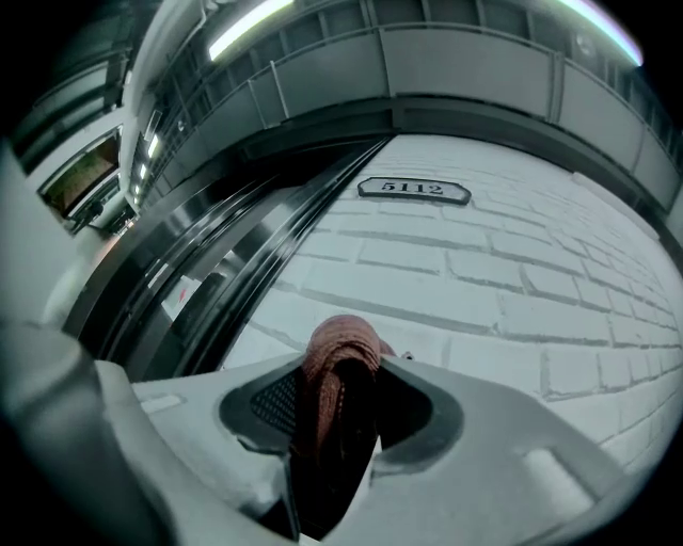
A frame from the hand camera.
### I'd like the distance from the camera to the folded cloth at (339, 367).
8 centimetres

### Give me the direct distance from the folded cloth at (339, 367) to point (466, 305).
16 centimetres

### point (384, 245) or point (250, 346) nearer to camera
point (250, 346)

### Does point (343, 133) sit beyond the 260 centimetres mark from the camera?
nope

